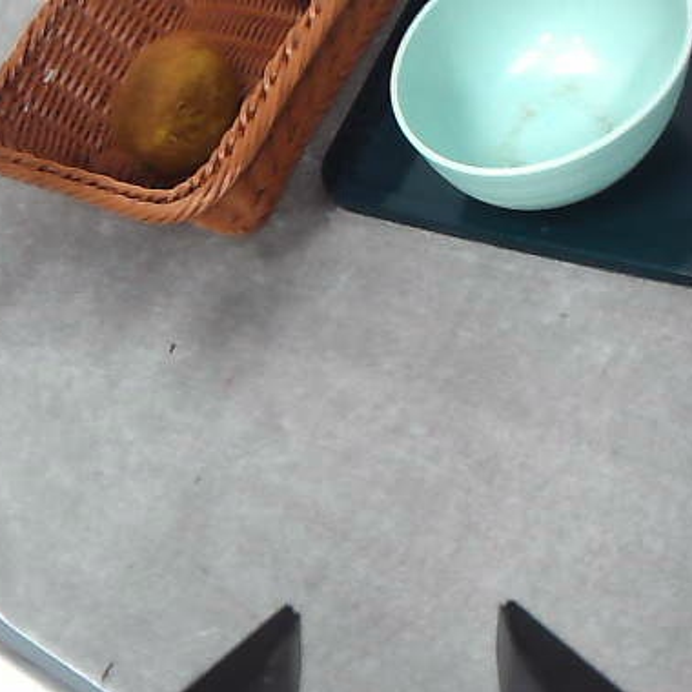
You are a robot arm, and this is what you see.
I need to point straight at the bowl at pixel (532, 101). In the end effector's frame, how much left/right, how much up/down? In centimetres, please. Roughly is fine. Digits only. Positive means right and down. [6, -8]
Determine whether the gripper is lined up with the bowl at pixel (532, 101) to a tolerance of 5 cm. Nope
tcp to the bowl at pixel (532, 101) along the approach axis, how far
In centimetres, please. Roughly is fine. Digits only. 31
